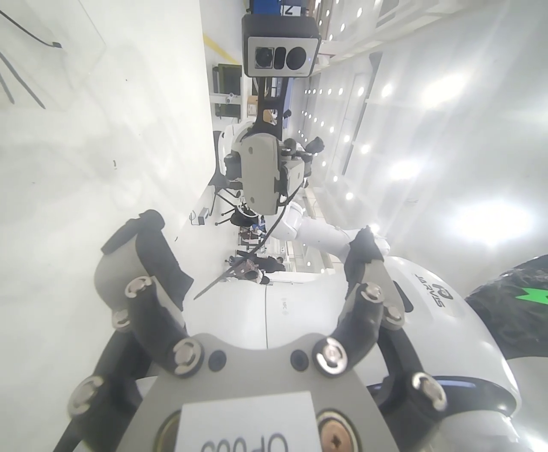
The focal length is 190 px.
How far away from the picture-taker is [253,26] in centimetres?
15.6

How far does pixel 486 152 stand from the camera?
3.07 meters

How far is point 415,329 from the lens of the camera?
1.080ft

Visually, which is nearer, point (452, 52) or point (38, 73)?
point (38, 73)

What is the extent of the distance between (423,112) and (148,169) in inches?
213.00

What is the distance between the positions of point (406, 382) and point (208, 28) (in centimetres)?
355.5

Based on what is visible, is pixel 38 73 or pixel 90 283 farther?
pixel 90 283

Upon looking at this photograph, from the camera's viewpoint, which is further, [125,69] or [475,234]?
[475,234]

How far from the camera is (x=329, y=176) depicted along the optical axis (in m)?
6.32

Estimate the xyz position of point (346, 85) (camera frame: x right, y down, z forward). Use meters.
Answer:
(2.454, -4.094, 5.611)

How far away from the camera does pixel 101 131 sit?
23.4cm

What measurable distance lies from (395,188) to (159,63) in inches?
208.22

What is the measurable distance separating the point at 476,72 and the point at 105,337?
5.41m

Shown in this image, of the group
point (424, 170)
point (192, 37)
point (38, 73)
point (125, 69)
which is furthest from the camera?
point (424, 170)

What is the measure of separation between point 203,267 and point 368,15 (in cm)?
671.9

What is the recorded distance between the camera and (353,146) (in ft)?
18.23

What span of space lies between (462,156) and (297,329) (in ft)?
15.60

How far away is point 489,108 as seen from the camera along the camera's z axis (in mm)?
3014

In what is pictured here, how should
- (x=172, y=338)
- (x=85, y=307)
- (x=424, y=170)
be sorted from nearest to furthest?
(x=172, y=338) → (x=85, y=307) → (x=424, y=170)

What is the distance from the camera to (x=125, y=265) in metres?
0.08

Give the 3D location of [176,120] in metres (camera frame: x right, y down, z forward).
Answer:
(-0.193, -0.231, 0.423)

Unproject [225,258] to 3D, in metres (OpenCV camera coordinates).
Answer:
(-0.927, 0.818, 4.619)

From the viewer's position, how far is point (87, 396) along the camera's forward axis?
0.192ft
